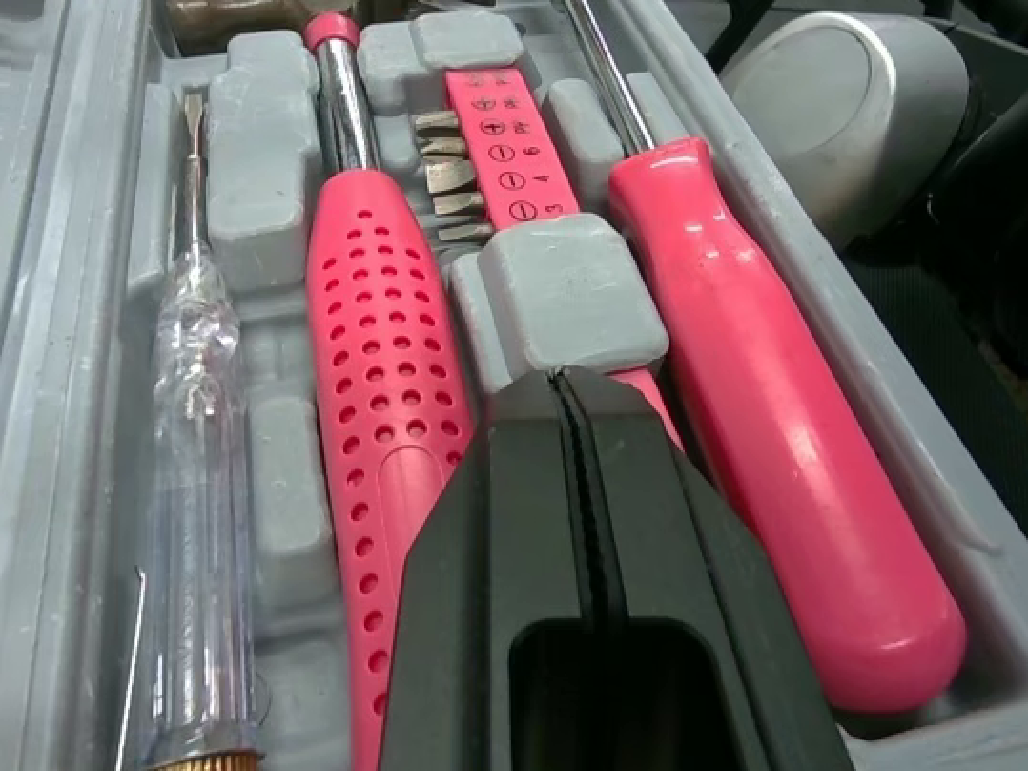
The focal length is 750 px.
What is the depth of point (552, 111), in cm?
14.9
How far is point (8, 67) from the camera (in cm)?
14.8
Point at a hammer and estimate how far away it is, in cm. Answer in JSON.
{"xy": [300, 2], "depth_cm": 16.8}
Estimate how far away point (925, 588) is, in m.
0.09
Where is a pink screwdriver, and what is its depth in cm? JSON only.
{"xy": [746, 386], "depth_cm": 10.2}
